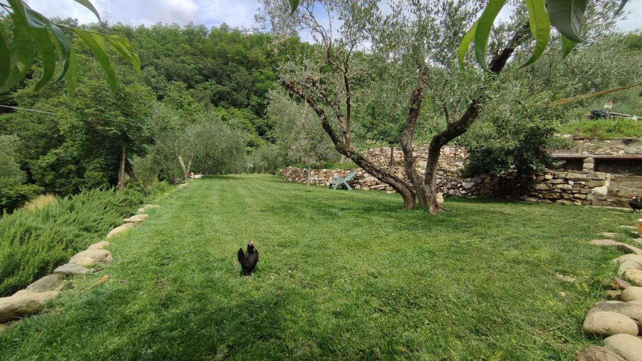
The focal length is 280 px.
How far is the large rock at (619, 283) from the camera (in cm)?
294.1
